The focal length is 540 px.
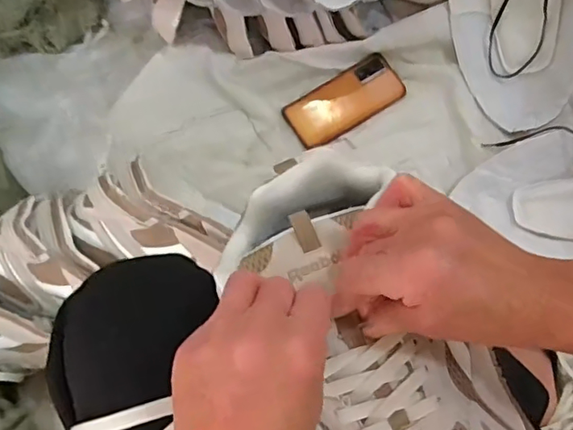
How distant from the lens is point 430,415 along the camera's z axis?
280 mm

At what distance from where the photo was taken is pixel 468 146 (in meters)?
0.70

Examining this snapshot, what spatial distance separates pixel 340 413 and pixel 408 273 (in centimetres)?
9.6

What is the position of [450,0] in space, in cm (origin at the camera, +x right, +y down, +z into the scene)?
(22.2, -28.7, 71.1)

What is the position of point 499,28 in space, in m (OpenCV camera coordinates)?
(0.290, -0.253, 0.710)

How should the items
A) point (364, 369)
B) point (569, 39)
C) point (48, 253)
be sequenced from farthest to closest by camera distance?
1. point (569, 39)
2. point (48, 253)
3. point (364, 369)

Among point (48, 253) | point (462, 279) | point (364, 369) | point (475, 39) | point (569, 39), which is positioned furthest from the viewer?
point (475, 39)

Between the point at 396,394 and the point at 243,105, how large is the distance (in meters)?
0.54

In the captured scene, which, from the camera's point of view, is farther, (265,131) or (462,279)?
(265,131)

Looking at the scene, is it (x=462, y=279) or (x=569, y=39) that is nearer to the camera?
(x=462, y=279)

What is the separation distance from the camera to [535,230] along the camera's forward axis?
2.164ft

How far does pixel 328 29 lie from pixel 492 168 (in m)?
0.29

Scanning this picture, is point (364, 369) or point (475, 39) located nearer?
point (364, 369)

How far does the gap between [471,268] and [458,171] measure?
0.49m

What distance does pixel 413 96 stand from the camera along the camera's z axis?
74.3cm

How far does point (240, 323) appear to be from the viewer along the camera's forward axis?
9.29 inches

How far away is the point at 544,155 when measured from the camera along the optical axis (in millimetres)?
662

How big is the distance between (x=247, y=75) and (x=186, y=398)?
1.921ft

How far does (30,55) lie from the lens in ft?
2.65

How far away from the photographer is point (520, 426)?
0.29m

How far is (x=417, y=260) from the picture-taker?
241 millimetres

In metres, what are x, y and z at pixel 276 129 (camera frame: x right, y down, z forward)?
(-0.011, -0.116, 0.753)

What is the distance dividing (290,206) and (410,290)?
0.13 meters
